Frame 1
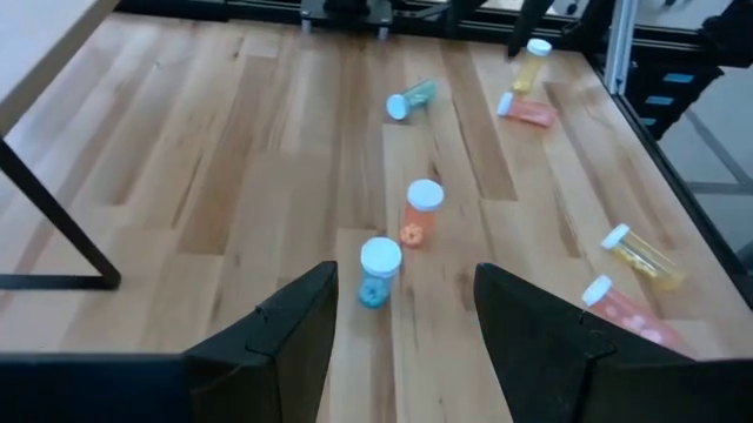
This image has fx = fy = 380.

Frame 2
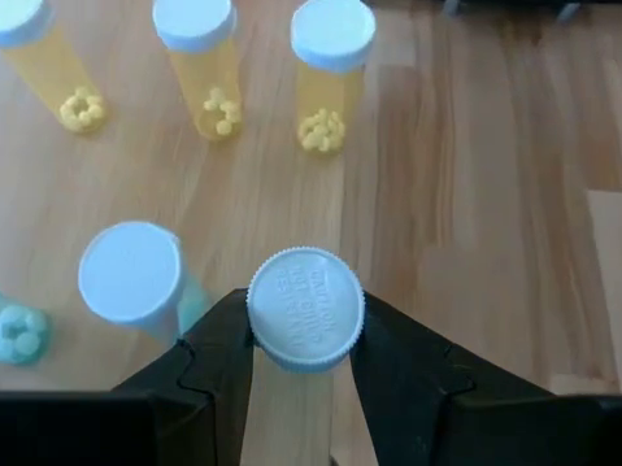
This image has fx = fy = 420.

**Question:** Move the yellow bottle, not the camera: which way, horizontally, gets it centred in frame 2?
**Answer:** Right

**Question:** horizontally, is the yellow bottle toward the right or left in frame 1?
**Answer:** Right

